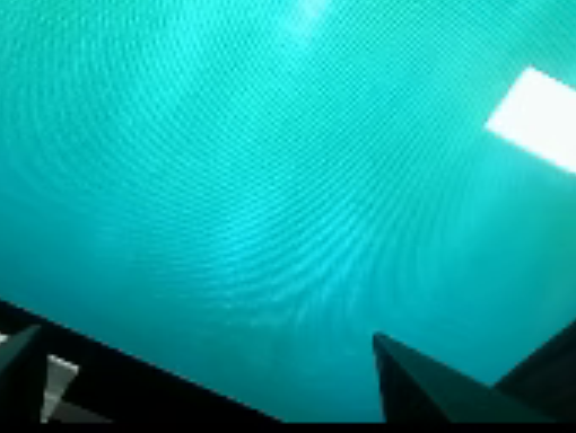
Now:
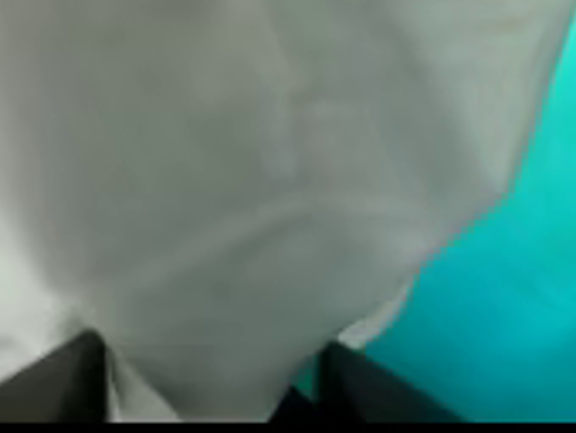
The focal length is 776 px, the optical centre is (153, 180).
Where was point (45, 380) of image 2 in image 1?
on the gripper
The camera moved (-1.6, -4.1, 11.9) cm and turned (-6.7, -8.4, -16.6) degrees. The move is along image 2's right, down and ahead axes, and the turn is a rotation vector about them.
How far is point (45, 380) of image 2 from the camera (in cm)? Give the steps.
Match in image 1: it moves with the camera, so can't triangulate
Depth by eye ≈ 13.1 cm
